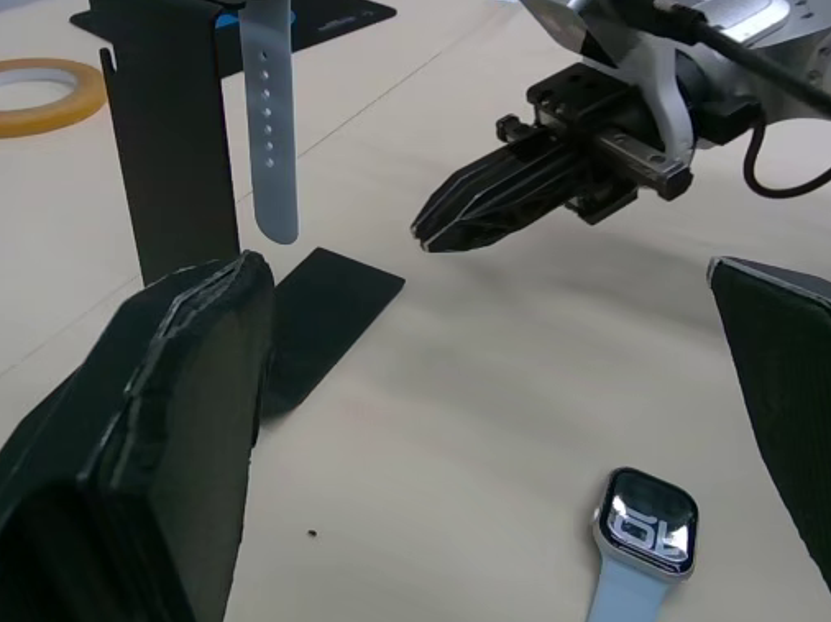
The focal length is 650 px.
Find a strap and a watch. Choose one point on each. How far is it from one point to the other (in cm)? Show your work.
Strap: at (629, 598), depth: about 20.8 cm
Watch: at (644, 524), depth: about 21.7 cm
Offset across the image: about 2.2 cm
Depth offset = 21.7 - 20.8 = 0.9 cm
Straight-line distance = sqrt(offset across the image^2 + depth offset^2) = sqrt(2.2^2 + 0.9^2) = 2.4 cm
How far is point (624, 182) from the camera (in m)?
0.27
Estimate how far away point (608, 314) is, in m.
0.32
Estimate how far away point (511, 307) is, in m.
0.32
